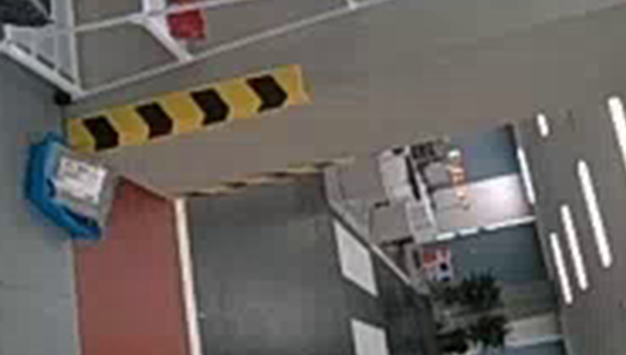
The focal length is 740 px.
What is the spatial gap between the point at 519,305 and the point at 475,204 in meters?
2.123

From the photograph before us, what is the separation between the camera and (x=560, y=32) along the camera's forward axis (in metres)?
2.162

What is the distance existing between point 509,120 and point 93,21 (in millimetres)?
1545

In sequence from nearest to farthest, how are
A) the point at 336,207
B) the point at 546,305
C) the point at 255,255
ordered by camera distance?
the point at 255,255
the point at 336,207
the point at 546,305

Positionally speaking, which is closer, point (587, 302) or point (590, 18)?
point (590, 18)

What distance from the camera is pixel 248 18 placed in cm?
234.5

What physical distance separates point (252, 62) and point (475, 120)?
92.2 cm

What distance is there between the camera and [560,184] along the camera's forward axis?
10408 millimetres

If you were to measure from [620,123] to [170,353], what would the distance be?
4.874 metres

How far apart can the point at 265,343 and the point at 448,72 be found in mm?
2205

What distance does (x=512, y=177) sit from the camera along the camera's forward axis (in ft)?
46.005

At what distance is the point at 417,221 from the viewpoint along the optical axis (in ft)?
32.781

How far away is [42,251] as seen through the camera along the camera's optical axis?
6.969ft

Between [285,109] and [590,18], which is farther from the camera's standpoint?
[285,109]

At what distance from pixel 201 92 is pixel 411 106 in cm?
71.6

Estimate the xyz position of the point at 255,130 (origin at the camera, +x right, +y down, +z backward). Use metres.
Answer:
(-0.192, -0.159, -2.501)

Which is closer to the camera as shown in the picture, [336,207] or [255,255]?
[255,255]

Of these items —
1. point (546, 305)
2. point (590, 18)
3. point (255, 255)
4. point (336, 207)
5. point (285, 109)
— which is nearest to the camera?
point (590, 18)

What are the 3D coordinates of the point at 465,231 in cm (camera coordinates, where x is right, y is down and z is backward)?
(303.1, 107.6, -1447.8)

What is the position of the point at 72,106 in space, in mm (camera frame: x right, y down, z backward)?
(-777, -230, -2418)

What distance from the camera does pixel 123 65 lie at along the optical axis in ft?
7.862

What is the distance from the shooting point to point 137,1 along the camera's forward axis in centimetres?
245.7

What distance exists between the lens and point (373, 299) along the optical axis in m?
8.364
